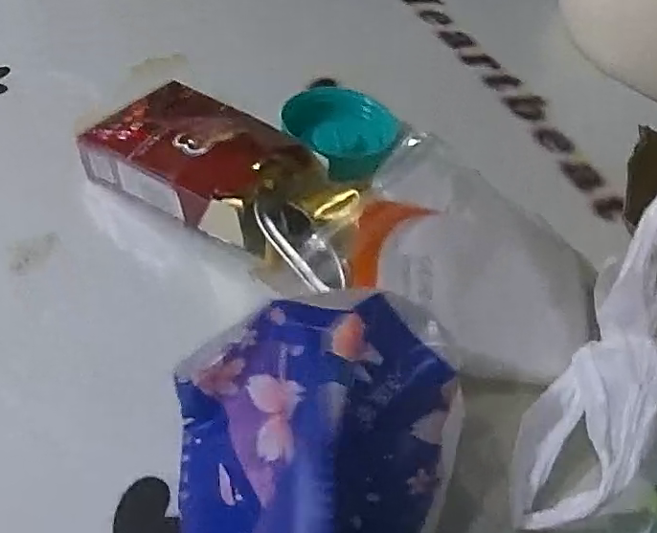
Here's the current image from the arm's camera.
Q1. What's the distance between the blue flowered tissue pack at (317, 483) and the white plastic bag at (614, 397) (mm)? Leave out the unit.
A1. 110

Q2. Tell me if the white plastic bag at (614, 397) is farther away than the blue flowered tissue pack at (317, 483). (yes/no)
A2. Yes

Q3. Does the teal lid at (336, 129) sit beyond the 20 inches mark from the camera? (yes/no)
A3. No

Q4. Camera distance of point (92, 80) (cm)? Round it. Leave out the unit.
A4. 34

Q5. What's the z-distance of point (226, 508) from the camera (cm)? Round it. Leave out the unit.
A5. 14

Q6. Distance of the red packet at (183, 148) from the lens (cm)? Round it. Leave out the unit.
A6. 27

